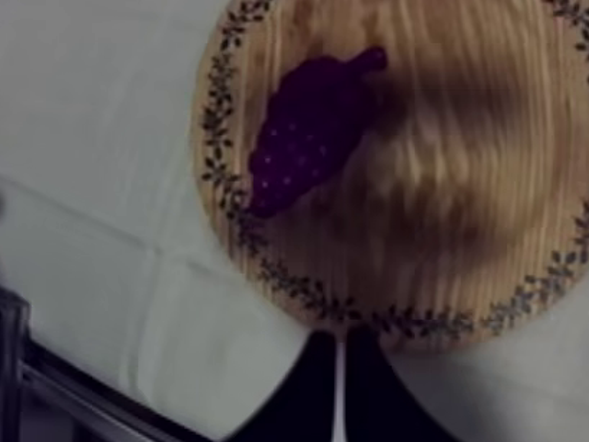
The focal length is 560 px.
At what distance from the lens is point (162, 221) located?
1.400 ft

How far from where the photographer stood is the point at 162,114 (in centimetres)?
42.5

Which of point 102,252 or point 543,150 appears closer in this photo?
point 543,150

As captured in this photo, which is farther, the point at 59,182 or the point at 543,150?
the point at 59,182

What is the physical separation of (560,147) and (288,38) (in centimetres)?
20.3

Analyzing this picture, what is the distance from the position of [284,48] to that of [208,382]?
256 mm

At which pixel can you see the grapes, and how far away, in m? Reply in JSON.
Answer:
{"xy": [306, 131], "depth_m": 0.339}

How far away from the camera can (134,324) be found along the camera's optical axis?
43.9 centimetres

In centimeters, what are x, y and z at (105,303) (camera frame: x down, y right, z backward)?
(6.8, -15.9, -44.7)

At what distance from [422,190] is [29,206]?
346 mm

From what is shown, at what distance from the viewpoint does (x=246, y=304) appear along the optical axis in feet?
1.334

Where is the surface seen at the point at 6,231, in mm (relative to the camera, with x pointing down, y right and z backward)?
(9, -276, -485)

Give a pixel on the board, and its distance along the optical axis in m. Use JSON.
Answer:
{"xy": [497, 167], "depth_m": 0.347}

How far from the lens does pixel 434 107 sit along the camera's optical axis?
358mm

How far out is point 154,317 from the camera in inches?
17.01

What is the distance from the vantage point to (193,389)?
424 mm

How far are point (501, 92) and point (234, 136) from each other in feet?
0.617

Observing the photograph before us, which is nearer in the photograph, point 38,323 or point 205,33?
point 205,33

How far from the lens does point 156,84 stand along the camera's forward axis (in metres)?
0.426
